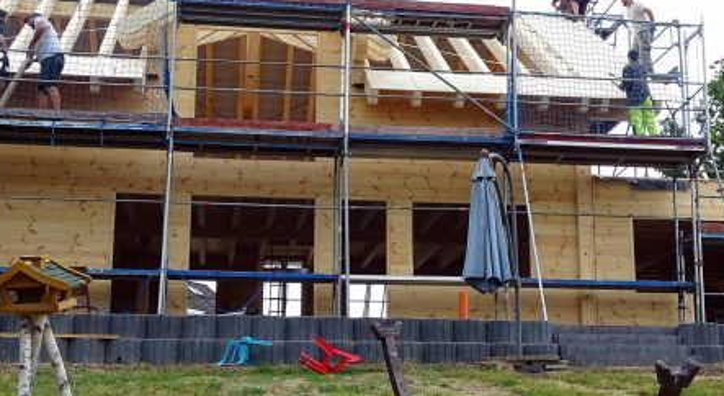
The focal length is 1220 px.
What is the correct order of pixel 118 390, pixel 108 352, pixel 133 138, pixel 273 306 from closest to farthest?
pixel 118 390 → pixel 108 352 → pixel 133 138 → pixel 273 306

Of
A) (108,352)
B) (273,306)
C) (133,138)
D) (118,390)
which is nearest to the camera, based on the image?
(118,390)

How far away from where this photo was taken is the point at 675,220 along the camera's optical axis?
1979 centimetres

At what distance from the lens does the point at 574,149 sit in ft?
62.0

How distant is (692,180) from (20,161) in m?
10.6

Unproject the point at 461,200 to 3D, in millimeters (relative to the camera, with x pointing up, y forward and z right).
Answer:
(-40, 20033, 1640)

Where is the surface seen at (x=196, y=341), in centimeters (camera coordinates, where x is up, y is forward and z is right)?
(-170, 1468, -196)

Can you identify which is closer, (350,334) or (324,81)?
(350,334)

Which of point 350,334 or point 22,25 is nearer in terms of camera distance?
point 350,334

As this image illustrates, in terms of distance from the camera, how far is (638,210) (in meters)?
20.5

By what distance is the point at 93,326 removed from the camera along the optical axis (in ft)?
48.2

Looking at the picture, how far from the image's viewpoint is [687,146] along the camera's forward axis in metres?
18.9

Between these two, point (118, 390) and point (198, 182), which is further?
point (198, 182)

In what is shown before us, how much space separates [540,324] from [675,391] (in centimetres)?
1181

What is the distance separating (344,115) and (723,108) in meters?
26.0

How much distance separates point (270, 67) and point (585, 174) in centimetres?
595

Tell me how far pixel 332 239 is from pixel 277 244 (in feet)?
24.1

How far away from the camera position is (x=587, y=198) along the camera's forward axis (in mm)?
20179

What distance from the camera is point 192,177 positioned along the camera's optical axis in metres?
19.5

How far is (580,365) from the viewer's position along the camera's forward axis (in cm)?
1524

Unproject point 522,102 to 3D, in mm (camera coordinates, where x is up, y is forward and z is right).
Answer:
(1524, 19350, 2554)

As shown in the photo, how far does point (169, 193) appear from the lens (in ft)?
58.9

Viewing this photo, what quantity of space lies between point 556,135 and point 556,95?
3.58 ft
